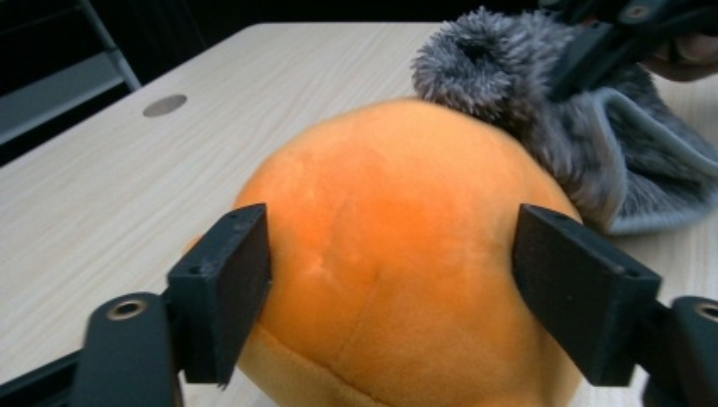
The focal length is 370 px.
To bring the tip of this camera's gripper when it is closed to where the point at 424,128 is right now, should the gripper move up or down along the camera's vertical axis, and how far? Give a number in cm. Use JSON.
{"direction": "up", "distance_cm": 2.8}

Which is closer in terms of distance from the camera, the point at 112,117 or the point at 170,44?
the point at 112,117

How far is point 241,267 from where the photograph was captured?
0.075 metres

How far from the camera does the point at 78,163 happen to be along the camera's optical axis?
1.140 ft

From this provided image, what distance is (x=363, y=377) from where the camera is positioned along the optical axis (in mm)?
82

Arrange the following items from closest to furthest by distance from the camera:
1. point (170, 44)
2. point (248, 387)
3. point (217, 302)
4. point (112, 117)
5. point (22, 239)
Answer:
point (217, 302)
point (248, 387)
point (22, 239)
point (112, 117)
point (170, 44)

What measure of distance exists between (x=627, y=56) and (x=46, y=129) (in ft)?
7.319

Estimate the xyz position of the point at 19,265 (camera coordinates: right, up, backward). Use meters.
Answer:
(-0.236, -0.043, -0.253)

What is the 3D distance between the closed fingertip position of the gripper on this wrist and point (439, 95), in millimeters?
48

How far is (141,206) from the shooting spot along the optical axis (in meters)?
0.280

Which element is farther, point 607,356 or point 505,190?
point 505,190

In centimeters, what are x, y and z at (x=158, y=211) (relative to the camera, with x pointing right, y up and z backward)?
(-14.9, -0.5, -27.1)

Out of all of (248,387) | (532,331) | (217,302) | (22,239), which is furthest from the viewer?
(22,239)

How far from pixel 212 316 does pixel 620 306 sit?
0.072 meters

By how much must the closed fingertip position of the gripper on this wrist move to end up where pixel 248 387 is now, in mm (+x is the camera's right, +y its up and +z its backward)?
(-59, -75, -51)

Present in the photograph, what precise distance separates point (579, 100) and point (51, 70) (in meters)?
2.142

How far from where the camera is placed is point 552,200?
101 millimetres

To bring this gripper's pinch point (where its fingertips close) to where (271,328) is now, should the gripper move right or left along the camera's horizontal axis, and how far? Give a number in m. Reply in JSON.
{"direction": "left", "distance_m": 0.031}

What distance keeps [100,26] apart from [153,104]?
167.7 centimetres

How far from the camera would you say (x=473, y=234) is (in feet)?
0.289

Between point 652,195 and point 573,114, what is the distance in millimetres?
53

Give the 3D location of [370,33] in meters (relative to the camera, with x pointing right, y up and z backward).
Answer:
(0.014, 0.216, -0.465)

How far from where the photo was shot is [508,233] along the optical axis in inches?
3.66

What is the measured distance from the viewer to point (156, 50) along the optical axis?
5.807ft

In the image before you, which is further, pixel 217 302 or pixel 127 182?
pixel 127 182

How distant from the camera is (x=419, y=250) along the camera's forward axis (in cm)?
8.6
